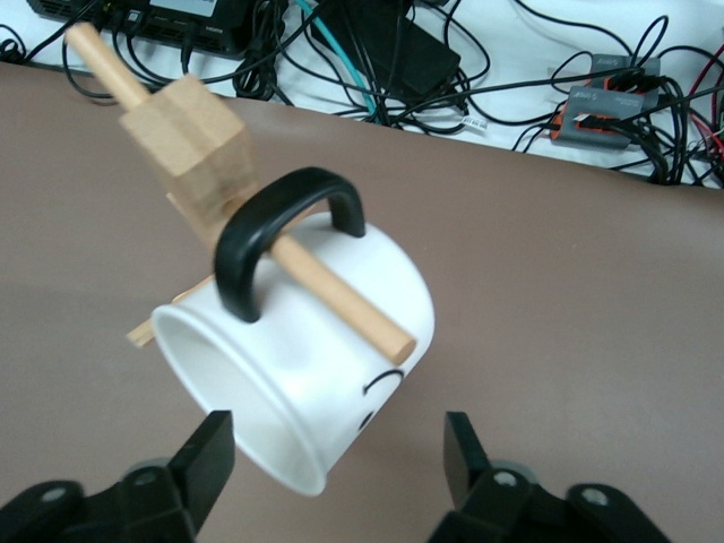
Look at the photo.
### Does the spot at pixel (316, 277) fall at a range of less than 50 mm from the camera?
No.

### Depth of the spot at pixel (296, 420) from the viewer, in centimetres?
Maybe 14.0 cm.

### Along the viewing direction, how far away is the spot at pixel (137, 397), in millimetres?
414 mm or so.

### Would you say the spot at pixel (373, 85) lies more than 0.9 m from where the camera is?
No.

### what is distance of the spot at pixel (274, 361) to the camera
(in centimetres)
It's 14.3 cm away.

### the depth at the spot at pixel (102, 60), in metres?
It's 0.137 m away.

